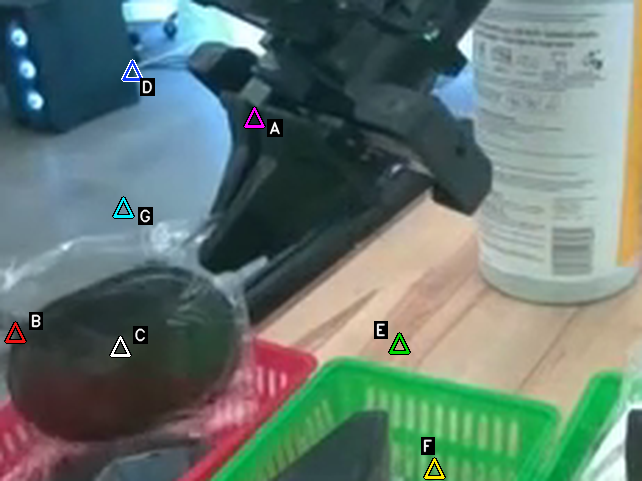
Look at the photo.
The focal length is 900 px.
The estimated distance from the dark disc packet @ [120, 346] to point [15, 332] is 1.6 inches.
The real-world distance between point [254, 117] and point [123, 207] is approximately 105.8 inches.
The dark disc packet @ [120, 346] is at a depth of 14.8 inches.
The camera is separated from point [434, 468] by 15.9 inches.
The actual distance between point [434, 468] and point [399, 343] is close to 5.3 inches.
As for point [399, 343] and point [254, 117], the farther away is point [399, 343].
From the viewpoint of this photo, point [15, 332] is 14.8 inches away.
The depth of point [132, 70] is 156.7 inches.
